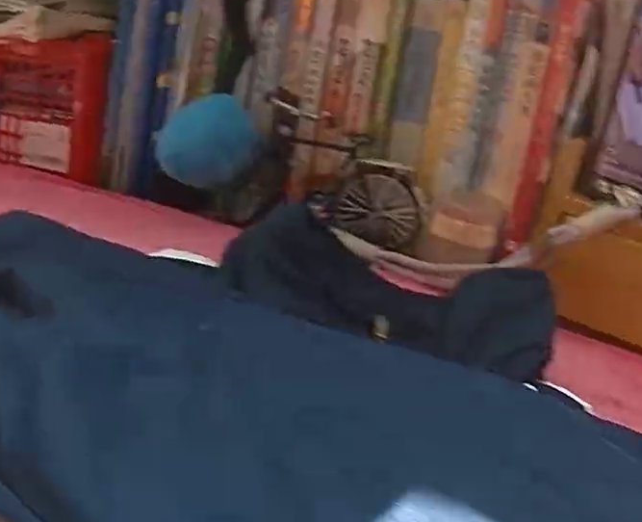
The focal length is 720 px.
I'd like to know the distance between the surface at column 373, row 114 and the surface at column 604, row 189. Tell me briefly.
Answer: The distance is about 7.2 inches.
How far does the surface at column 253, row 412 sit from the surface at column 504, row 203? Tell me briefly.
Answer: Approximately 12.0 inches.
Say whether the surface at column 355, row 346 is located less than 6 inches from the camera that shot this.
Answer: Nope
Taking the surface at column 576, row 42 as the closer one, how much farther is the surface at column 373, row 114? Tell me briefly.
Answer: Around 4.1 inches, I think.
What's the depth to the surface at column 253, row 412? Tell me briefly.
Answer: About 10.3 inches.
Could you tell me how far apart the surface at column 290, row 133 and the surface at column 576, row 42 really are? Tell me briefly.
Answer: Straight line: 8.9 inches.
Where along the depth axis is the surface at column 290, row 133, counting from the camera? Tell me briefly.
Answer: Approximately 22.0 inches.
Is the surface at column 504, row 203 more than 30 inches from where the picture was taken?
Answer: Nope
